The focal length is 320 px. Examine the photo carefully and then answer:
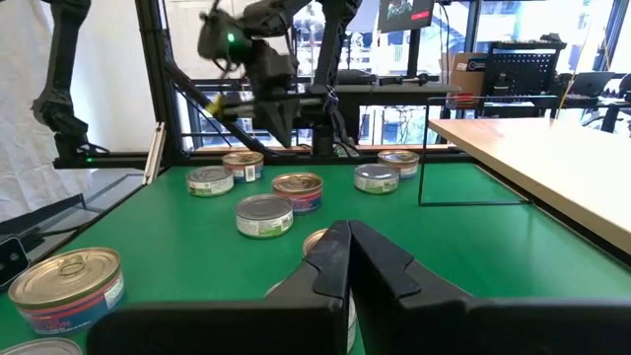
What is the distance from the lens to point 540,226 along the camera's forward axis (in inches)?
18.72

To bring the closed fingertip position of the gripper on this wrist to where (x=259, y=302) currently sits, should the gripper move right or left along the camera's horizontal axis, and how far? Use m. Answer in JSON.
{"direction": "left", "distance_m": 0.018}

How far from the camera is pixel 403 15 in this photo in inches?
63.11

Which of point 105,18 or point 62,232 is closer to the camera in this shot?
point 62,232

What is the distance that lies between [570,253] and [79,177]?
362.9cm

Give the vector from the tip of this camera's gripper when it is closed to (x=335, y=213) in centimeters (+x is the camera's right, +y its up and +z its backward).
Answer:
(1.2, -3.8, -41.4)

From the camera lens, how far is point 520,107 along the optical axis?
2.165m

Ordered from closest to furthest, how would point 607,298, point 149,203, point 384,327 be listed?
point 384,327
point 607,298
point 149,203

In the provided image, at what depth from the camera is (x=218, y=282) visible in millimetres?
363

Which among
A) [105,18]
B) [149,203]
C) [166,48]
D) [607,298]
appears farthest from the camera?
[105,18]

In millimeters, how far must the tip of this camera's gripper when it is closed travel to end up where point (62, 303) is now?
309

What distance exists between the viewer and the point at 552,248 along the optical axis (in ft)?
1.377

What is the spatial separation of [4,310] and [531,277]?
568mm

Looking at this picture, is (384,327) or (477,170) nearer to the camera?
(384,327)

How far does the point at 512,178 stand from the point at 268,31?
425 millimetres

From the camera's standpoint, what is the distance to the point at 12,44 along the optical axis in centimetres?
225.2

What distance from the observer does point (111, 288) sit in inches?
12.36

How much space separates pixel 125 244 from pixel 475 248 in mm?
477

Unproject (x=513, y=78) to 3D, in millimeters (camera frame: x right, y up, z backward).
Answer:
(1237, 647, -2059)

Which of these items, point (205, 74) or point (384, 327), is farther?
point (205, 74)

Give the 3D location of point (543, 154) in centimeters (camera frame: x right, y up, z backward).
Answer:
(22.5, 2.5, -32.2)

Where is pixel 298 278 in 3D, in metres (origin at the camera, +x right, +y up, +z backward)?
(-0.005, -0.021, -0.067)

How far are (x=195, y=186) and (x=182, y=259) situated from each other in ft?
0.701

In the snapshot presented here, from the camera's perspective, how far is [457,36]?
9.907ft

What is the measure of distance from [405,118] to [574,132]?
8.935ft

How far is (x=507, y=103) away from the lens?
2.145 meters

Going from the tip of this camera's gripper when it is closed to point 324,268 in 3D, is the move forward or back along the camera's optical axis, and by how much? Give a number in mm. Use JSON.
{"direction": "back", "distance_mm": 38}
